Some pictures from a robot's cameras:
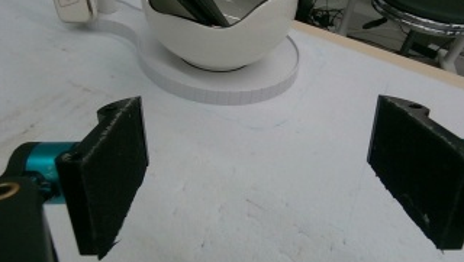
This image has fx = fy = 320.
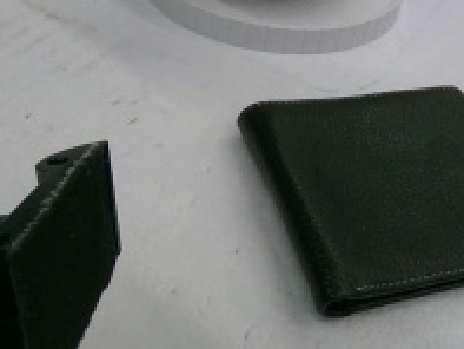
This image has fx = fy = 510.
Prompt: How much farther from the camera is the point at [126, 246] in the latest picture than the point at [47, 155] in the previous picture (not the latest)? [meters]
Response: 0.103 meters

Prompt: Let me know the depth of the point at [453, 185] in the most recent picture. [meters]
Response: About 0.201 meters

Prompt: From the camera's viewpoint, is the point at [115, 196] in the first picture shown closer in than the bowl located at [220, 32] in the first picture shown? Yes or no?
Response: Yes

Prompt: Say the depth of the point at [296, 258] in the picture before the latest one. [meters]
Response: About 0.185 meters

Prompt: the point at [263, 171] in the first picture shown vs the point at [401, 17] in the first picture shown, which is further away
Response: The point at [401, 17] in the first picture shown

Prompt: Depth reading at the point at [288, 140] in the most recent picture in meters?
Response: About 0.207 meters

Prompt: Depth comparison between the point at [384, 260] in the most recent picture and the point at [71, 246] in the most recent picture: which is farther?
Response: The point at [384, 260] in the most recent picture

